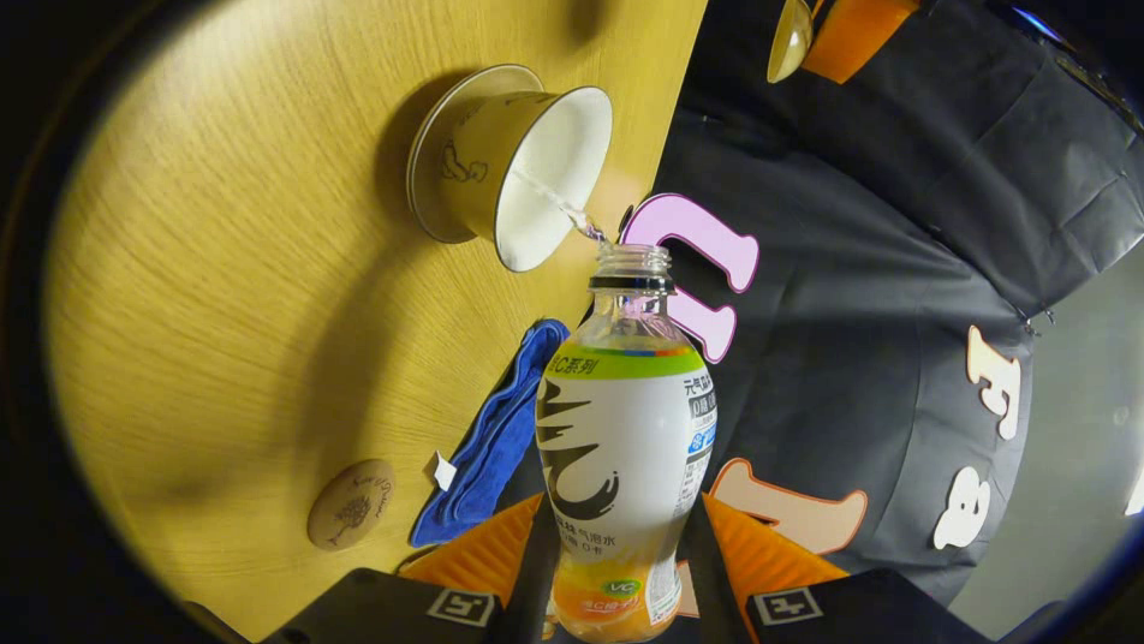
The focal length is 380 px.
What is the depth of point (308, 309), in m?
0.113
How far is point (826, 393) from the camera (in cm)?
66.5
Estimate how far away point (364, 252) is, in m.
0.132
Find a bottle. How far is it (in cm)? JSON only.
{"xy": [627, 393], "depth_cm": 11.3}
